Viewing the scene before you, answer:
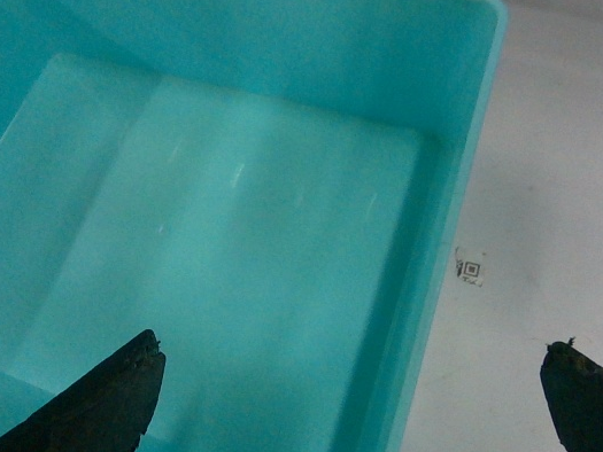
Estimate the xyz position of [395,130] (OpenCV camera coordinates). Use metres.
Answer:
(0.059, -0.060, 0.289)

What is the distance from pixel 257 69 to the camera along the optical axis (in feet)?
0.948

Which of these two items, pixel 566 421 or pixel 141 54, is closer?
pixel 566 421

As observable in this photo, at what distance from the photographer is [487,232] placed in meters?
0.260

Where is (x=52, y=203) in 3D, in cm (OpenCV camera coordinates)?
(-16.3, -1.4, 30.5)

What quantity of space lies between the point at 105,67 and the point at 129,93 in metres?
0.033

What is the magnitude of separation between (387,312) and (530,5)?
9.65 inches

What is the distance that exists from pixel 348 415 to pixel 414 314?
0.105 meters

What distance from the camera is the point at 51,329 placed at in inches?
10.66

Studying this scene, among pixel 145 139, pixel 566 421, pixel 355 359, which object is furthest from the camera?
pixel 145 139

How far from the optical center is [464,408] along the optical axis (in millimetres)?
224

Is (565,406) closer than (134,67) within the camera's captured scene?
Yes

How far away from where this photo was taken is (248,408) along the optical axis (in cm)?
23.8

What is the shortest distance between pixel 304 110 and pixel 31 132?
0.639 feet

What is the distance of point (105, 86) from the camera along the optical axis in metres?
0.336

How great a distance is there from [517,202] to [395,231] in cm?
7.3

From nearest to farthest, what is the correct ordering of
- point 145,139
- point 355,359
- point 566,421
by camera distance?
point 566,421 < point 355,359 < point 145,139

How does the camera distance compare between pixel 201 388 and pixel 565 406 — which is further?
pixel 201 388

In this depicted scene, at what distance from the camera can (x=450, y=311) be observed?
244mm

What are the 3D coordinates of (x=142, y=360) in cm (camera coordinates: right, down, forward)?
(-3.1, 2.6, 8.9)

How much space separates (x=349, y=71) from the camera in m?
0.260

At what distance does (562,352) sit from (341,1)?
18.6 centimetres

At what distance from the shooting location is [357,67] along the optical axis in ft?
0.836
